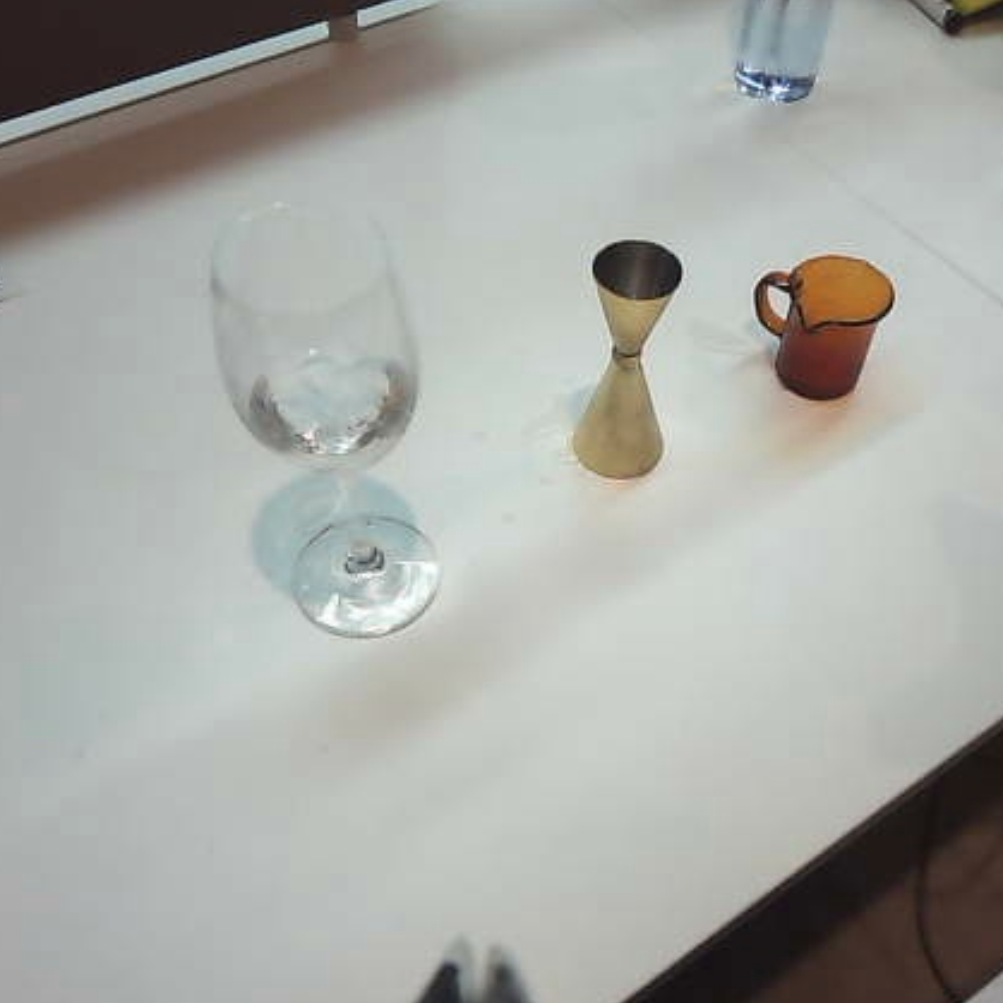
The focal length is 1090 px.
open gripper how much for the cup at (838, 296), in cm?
6.2 cm.
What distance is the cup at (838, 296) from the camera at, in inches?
24.3 in.
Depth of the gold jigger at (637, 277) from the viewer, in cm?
52.6 cm.
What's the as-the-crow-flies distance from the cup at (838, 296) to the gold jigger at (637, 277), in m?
0.150 m.
